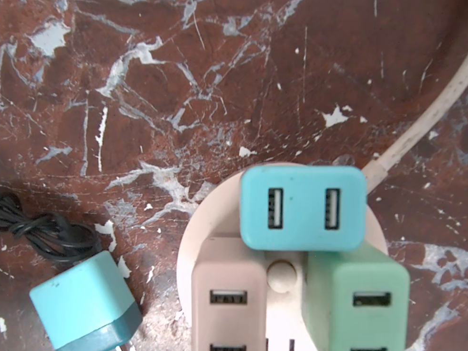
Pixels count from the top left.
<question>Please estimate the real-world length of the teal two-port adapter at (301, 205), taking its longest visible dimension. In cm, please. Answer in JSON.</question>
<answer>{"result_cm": 4.0}</answer>
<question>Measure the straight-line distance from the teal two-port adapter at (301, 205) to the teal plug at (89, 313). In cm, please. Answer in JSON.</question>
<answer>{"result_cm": 12.1}</answer>
